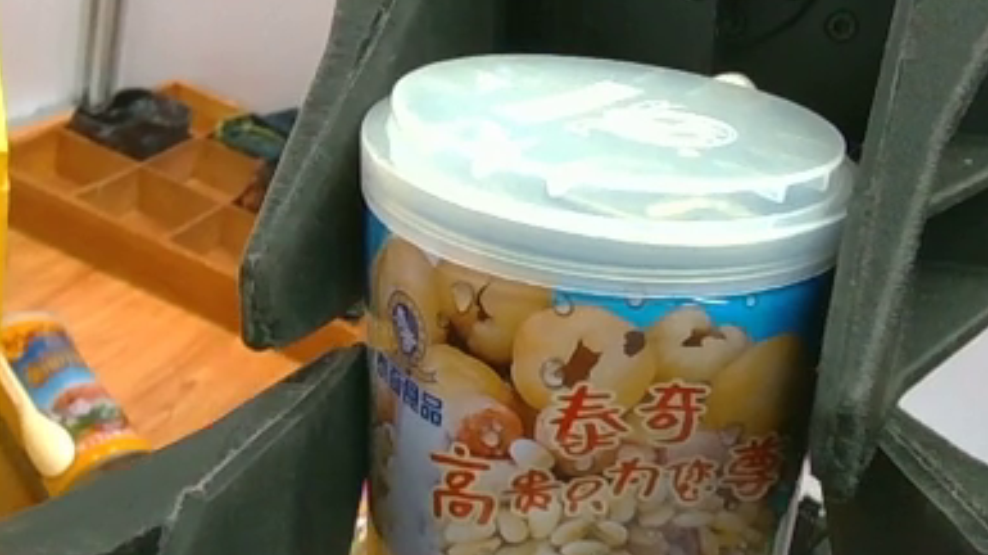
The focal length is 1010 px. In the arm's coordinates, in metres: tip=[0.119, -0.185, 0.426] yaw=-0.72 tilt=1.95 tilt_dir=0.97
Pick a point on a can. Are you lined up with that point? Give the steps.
Can: pixel (601, 237)
Where the gripper would land if lowered straight down: (593, 378)
Offset right in the image: about -0.011 m
Offset up in the image: about -0.030 m, ignoring height (the point only appears above the landing spot because of the viewpoint)
Image right, in the arm's axes = (cos(yaw), sin(yaw)) = (cos(-0.72), sin(-0.72)) = (0.752, -0.659)
Image up, in the arm's axes = (-sin(yaw), cos(yaw)) = (0.659, 0.752)
Move = offset right * image right + offset up * image up = -0.011 * (0.752, -0.659) + (-0.030) * (0.659, 0.752) = (-0.028, -0.015) m
Goal = tip + move = (0.119, -0.185) + (-0.028, -0.015) = (0.091, -0.200) m
Length of the move = sqrt((-0.028)^2 + (-0.015)^2) = 0.032 m
Lined up (within 0.02 m)? 0.032 >= 0.02, so no
